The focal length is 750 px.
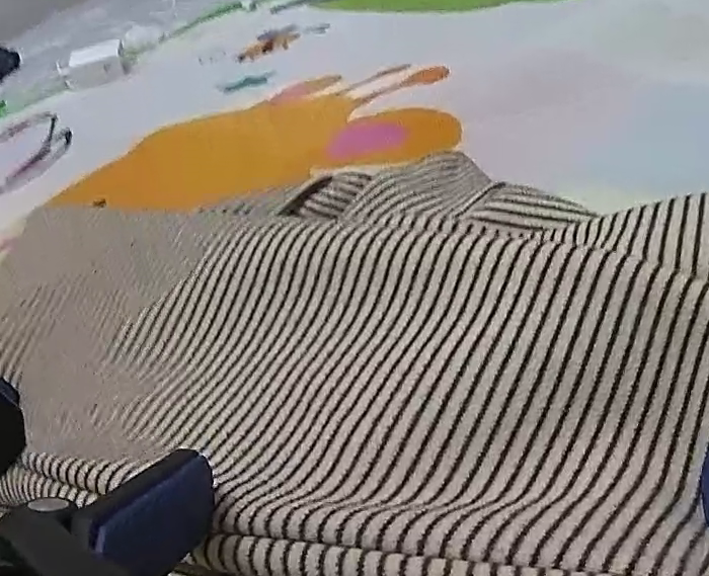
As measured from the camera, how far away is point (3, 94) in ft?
2.638

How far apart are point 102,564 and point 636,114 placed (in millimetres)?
279

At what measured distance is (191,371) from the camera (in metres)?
0.185

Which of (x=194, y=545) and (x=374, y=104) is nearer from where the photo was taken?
(x=194, y=545)

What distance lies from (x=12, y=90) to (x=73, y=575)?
2.801ft

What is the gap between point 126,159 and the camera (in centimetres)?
42.0

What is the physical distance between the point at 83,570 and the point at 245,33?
630 millimetres

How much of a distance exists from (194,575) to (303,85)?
355 mm

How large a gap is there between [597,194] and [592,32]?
0.177m

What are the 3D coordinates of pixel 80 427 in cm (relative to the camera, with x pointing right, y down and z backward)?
(-6.9, 3.5, -17.9)

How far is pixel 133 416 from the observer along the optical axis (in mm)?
177

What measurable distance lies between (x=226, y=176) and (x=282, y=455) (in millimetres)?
218

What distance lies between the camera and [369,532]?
4.91 inches

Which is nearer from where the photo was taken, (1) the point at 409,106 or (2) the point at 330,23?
(1) the point at 409,106

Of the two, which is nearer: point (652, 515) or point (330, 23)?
point (652, 515)

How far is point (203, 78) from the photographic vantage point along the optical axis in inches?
21.49

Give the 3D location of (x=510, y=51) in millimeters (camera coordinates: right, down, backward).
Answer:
(82, -128, -387)

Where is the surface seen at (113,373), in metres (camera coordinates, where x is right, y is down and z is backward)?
(-0.065, 0.023, -0.196)

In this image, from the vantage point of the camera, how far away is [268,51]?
558mm

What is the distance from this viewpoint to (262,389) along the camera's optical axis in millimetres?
171

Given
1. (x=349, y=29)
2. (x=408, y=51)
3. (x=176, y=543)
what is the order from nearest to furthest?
(x=176, y=543) < (x=408, y=51) < (x=349, y=29)

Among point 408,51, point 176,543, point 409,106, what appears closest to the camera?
point 176,543

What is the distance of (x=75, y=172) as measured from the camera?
44.2cm
